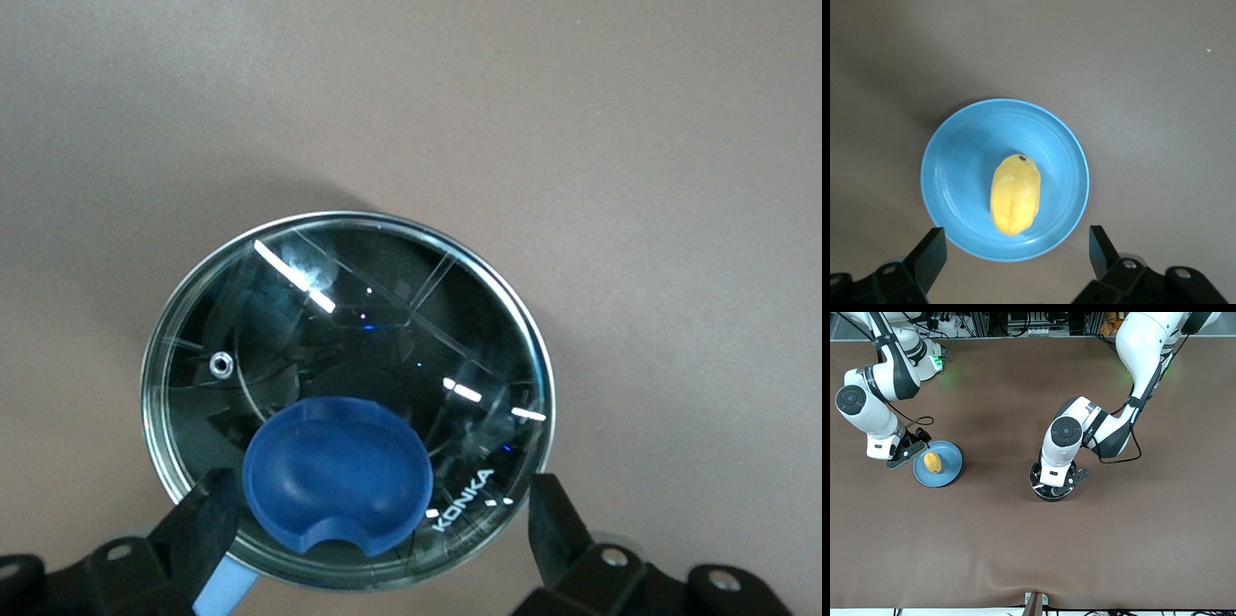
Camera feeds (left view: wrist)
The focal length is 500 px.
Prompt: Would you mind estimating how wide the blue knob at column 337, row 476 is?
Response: 6.0 cm.

